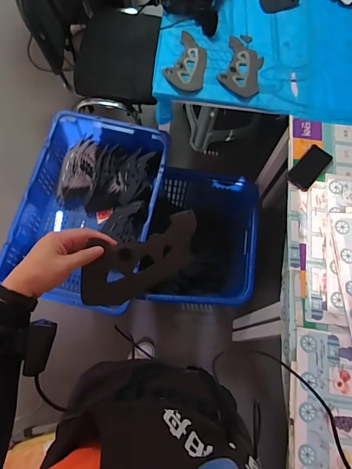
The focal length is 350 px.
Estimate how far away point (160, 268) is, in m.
0.547
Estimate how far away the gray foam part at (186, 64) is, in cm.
110.0
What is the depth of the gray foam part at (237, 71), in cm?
110.0
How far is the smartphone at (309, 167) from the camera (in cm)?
99.6
